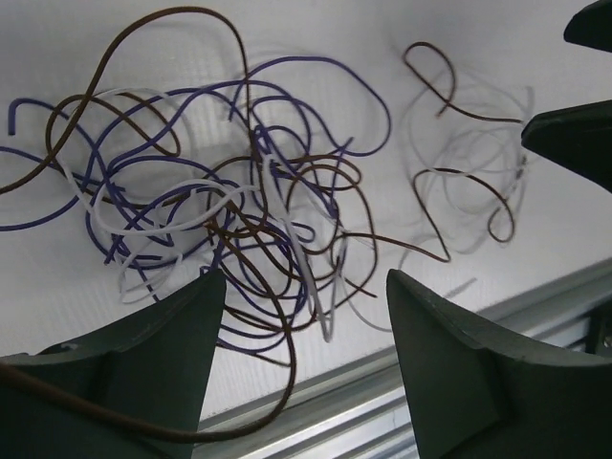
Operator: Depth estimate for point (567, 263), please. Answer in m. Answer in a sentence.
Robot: From where the picture was taken, point (567, 263) is about 0.316 m away.
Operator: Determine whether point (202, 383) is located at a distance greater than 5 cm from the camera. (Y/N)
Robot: Y
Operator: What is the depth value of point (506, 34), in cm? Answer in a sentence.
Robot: The z-distance from the camera to point (506, 34) is 22.2 cm.
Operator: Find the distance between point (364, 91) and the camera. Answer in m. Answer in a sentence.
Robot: In this image, the depth of point (364, 91) is roughly 0.198 m.
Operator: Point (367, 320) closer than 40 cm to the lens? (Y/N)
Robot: Y
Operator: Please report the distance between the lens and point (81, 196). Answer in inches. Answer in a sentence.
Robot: The z-distance from the camera to point (81, 196) is 6.2 in.
